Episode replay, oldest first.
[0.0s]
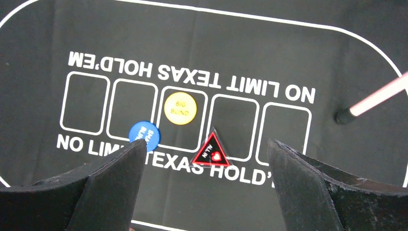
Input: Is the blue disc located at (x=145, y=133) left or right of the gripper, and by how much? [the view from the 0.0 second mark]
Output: For the blue disc located at (x=145, y=133): 0.095 m to the left.
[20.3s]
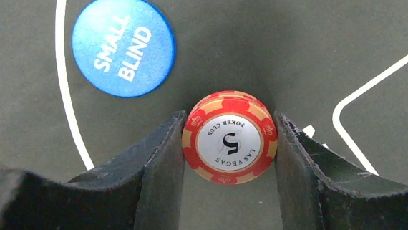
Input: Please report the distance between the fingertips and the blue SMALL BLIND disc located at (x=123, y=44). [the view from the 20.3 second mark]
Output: Distance is 0.066 m.
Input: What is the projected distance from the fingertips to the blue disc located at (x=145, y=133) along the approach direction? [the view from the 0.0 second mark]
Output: About 0.122 m, forward only.
